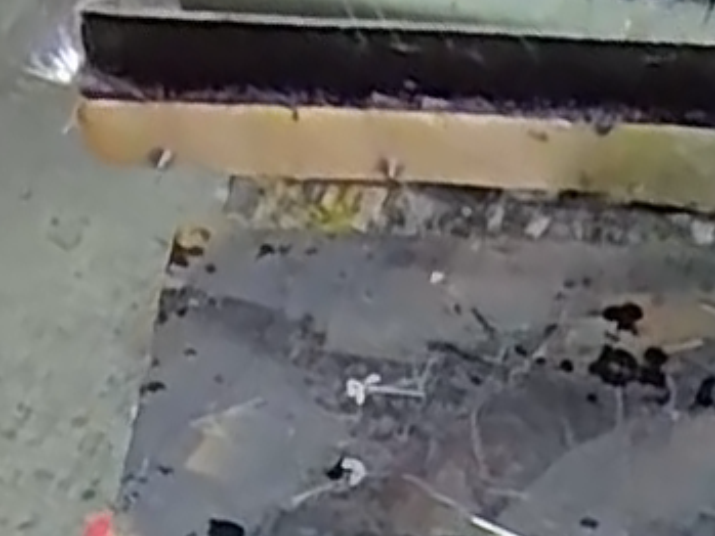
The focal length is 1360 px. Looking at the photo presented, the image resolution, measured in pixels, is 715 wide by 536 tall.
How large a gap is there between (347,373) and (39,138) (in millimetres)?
1517

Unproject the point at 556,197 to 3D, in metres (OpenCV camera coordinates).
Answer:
(0.140, -0.050, 0.958)

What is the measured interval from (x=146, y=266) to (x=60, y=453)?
35.1cm

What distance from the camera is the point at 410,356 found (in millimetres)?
842

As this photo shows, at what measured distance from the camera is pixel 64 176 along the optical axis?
7.047 ft

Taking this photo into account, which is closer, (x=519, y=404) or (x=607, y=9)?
(x=519, y=404)

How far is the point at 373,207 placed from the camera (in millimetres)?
983

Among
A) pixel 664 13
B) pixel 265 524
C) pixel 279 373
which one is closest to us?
pixel 265 524

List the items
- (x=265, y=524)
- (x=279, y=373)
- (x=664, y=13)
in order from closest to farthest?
(x=265, y=524) → (x=279, y=373) → (x=664, y=13)

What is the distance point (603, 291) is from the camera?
882 mm

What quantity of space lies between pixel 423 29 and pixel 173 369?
0.288m

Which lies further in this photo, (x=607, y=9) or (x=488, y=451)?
(x=607, y=9)

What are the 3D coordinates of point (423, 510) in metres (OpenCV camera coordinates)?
(0.037, 0.137, 0.764)

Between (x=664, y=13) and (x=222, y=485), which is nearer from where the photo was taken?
(x=222, y=485)

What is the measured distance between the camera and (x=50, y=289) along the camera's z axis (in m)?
1.995

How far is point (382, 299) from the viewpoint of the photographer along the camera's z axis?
0.877 meters

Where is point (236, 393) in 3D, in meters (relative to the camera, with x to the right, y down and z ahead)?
(-0.073, 0.076, 0.816)

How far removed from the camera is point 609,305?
2.872 ft

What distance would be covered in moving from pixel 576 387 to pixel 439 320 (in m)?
0.098

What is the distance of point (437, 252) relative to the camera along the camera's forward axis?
3.029 feet

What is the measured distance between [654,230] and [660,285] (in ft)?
0.293

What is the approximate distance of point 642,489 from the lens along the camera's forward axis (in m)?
0.772

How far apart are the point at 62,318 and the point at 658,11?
3.799ft
